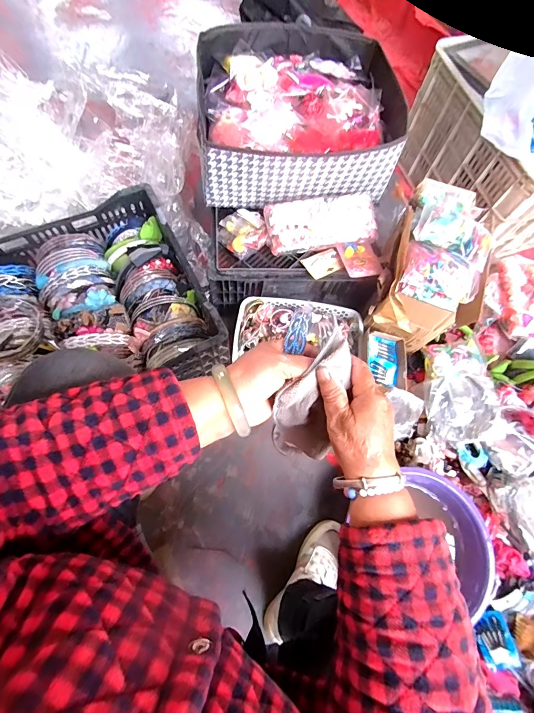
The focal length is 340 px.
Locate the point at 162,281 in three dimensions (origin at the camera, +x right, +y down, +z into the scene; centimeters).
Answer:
(-22.0, -15.9, 72.5)

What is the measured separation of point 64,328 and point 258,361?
52.3 centimetres

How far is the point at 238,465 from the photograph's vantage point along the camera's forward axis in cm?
78.2

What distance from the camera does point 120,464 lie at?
0.280 meters

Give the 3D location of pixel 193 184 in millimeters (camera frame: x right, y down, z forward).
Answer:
(-223, -520, 1038)

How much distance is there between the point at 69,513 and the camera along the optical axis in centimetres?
27.5

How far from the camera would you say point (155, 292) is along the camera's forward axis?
2.367 ft

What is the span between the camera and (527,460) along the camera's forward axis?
74.6 centimetres

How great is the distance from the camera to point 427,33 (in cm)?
124.2

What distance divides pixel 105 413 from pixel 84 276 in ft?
1.710

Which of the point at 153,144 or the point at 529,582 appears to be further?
the point at 153,144

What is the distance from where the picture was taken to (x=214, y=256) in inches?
29.40

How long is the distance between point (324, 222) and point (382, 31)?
4.232ft

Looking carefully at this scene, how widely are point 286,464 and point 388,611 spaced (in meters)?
0.542

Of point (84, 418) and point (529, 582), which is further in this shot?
point (529, 582)

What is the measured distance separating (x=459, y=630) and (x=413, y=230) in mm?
618

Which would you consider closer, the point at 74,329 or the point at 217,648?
the point at 217,648

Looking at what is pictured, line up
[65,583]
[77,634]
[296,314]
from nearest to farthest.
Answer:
[77,634], [65,583], [296,314]

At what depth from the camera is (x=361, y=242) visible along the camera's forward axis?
0.763 metres

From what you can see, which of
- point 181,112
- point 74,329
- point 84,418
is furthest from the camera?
point 181,112

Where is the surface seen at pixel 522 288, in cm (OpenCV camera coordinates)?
(66.6, -17.8, 89.4)

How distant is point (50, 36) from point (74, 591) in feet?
5.889

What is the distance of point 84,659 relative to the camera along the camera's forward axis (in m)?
0.172
